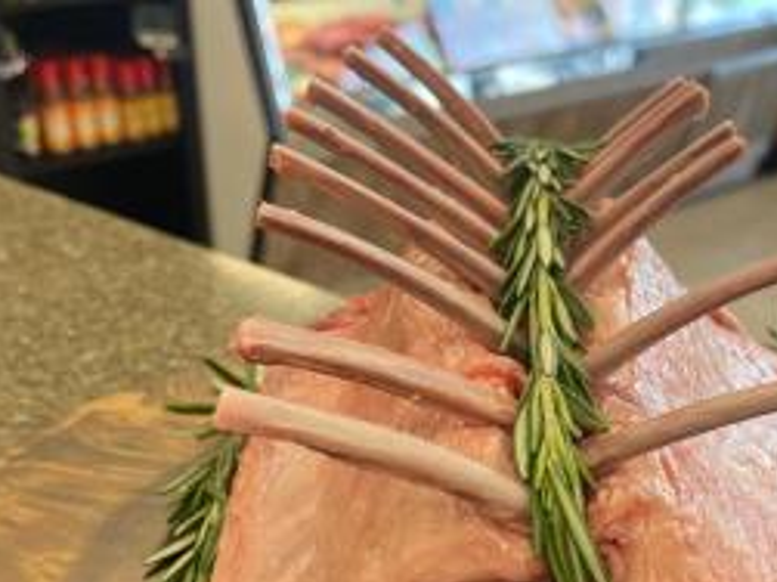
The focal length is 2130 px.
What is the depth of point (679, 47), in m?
5.116
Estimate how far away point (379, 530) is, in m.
1.195
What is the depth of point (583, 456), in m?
1.161
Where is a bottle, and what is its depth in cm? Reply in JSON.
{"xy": [54, 109], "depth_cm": 406.7}
